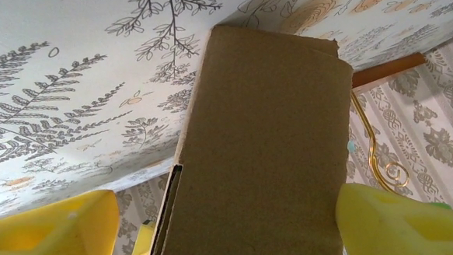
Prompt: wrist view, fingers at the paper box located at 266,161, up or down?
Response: Shift up.

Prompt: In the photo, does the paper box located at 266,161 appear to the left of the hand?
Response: no

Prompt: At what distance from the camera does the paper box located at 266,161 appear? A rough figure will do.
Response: The paper box located at 266,161 sits about 4 inches away.

